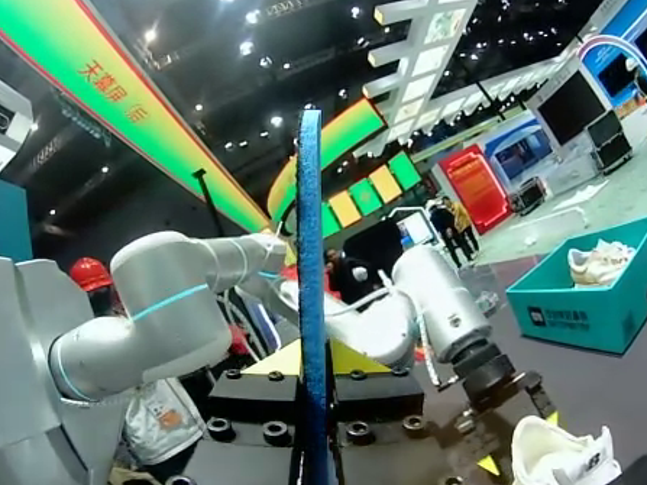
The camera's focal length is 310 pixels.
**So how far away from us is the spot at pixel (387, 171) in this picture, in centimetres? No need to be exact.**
Approximately 840 centimetres.

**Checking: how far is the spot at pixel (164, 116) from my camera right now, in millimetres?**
It's 4999 millimetres away.

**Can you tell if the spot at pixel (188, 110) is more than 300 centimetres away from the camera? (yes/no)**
Yes.

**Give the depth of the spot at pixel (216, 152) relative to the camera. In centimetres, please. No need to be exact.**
733 centimetres.

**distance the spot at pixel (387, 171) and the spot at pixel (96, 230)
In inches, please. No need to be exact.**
Around 321 inches.

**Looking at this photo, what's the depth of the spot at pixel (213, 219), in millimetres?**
About 7585 millimetres from the camera.

